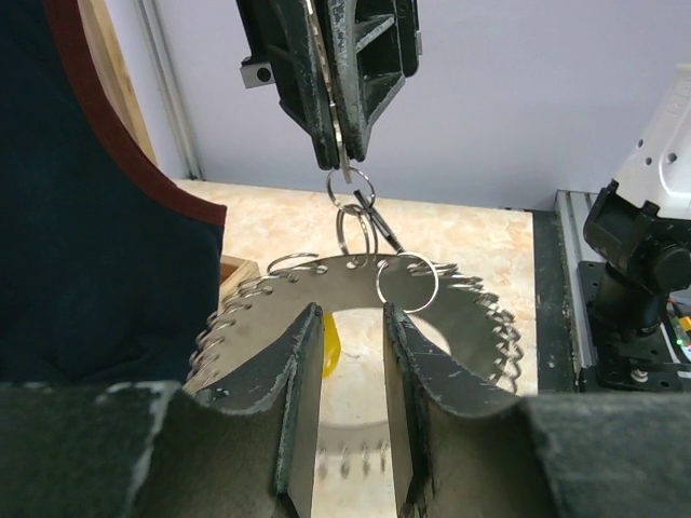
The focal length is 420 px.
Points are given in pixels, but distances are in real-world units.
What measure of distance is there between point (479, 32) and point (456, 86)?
0.08 m

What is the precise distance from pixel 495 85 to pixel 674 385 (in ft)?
1.57

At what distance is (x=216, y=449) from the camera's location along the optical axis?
0.05 m

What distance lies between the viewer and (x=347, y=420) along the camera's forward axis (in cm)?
38.6

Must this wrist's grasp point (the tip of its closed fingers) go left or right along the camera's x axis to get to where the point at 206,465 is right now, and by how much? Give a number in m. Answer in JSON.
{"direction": "left", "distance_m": 0.016}

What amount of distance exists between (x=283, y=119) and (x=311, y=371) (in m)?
0.77

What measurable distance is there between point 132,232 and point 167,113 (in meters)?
0.65

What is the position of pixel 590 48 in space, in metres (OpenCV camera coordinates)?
(0.337, -0.299, 0.588)

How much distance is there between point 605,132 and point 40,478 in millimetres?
769

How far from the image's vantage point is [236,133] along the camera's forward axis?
2.783ft

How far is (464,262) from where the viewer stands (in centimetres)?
57.1

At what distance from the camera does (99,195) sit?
28.0 cm

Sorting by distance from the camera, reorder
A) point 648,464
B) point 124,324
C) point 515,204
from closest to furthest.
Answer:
point 648,464 < point 124,324 < point 515,204

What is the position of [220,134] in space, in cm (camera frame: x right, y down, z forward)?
(-26.7, -25.7, 86.2)

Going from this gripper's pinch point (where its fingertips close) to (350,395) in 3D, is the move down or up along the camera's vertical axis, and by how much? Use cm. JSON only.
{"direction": "down", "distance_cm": 11.2}

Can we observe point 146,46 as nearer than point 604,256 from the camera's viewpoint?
No

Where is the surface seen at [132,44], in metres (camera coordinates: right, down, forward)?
(-0.392, -0.386, 0.748)

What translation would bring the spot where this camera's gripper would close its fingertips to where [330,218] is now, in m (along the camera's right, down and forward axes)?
(-0.034, -0.086, 0.542)

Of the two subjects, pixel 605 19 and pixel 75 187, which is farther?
pixel 605 19

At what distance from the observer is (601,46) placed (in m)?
0.58

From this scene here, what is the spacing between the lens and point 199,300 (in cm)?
35.7

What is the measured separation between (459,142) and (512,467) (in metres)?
0.74

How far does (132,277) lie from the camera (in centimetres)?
31.5

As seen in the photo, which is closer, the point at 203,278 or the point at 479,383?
the point at 479,383

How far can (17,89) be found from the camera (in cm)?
23.9

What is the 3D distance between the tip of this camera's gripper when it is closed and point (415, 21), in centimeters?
12.1

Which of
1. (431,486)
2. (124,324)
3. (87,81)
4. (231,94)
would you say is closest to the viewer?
(431,486)
